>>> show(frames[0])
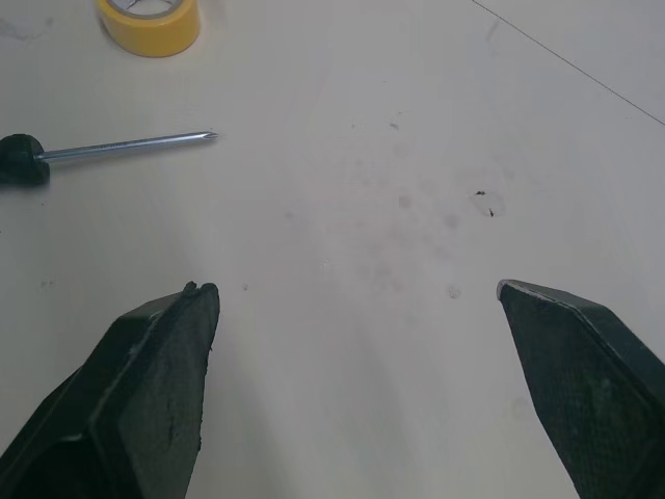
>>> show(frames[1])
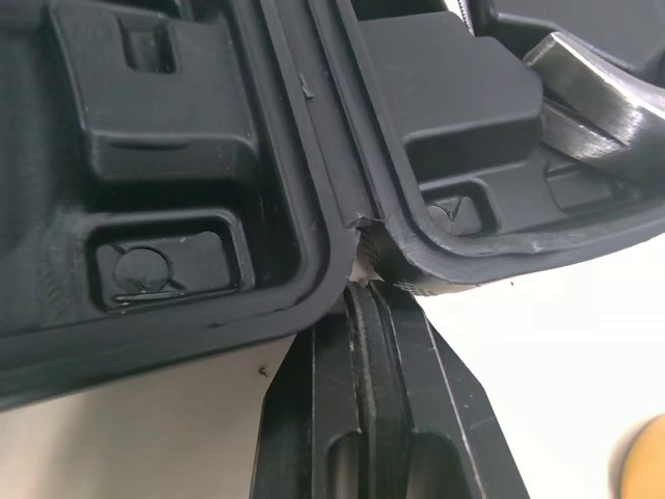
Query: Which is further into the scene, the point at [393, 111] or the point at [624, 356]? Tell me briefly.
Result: Farther: the point at [624, 356]
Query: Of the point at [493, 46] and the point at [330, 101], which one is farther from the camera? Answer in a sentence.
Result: I'd go with the point at [493, 46].
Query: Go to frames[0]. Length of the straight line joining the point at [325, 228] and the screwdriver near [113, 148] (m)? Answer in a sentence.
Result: It comes to 0.099 metres.
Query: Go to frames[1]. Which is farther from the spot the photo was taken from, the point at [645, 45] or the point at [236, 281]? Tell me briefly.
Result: Farther: the point at [645, 45]
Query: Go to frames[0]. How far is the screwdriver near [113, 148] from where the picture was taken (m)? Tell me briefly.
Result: Close to 0.178 metres.
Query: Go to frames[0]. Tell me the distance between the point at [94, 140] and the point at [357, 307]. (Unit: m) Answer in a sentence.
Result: They're about 0.139 metres apart.
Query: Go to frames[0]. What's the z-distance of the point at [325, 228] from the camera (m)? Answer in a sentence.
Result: The point at [325, 228] sits about 0.189 metres away.
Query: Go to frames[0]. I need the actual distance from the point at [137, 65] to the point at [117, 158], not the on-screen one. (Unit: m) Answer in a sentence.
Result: The distance is about 0.053 metres.
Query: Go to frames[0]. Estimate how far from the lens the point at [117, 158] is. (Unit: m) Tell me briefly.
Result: Depth: 0.180 metres.
